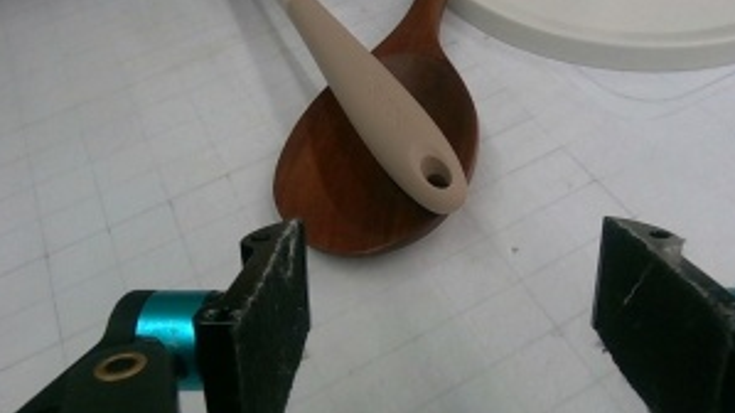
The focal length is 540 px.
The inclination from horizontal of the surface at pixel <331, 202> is 6 deg.
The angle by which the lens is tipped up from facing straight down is 38 deg.
